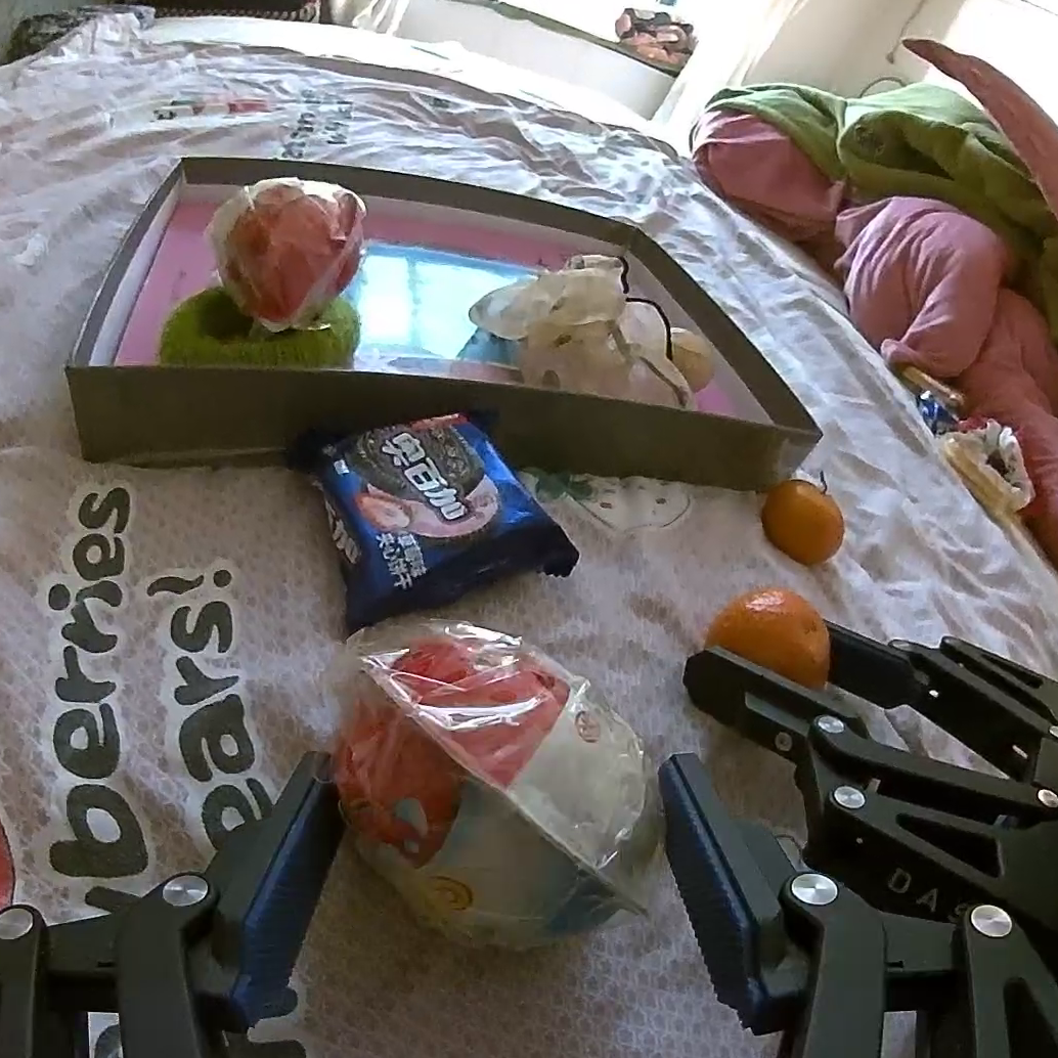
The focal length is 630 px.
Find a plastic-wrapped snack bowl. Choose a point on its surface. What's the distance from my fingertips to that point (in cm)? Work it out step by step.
Where the fingertips would meet: pixel (506, 766), depth ≈ 13.1 cm
Plastic-wrapped snack bowl: pixel (502, 797), depth ≈ 8.9 cm
Ahead = object depth - fingertip depth = 8.9 - 13.1 = -4.2 cm
Right of the fingertips ≈ 0.0 cm
Down from the fingertips ≈ -0.6 cm
Straight-line distance = √(ahead² + right² + down²) = √((-4.2)² + 0.0² + (-0.6)²) = 4.2 cm
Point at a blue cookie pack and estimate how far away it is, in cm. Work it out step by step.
Location: (428, 512)
Edge pixels: (334, 537), (524, 487)
Size in pixels = √((524 - 334)² + (537 - 487)²) = 196 px
Actual size ≈ 5.5 cm
Distance from the camera = focal length · actual size / size in pixels = 630 · 5.5 / 196 = 17.7 cm
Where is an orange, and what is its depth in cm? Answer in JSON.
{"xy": [769, 626], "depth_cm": 17.5}
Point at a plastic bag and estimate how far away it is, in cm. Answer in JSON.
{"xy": [287, 238], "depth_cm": 16.8}
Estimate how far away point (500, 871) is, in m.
0.091
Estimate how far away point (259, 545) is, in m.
0.171
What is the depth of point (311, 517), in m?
0.181
